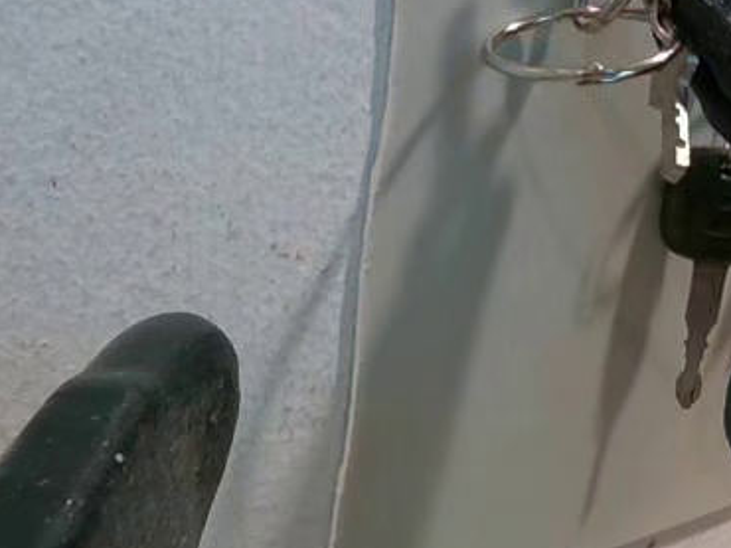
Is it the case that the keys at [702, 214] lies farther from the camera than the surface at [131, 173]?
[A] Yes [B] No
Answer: A
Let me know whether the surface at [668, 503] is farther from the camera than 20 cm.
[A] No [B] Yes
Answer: B
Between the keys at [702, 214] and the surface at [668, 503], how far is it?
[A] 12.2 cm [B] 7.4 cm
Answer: A
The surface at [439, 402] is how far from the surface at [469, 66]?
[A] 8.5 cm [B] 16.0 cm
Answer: A
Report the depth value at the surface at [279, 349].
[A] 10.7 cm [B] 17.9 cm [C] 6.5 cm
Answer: B
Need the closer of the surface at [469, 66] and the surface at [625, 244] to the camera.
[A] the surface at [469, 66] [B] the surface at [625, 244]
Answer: A
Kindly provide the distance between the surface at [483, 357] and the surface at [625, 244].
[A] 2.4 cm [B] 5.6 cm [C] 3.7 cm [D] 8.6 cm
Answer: B
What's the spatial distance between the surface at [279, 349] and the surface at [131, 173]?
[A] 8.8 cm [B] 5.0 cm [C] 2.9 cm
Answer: B
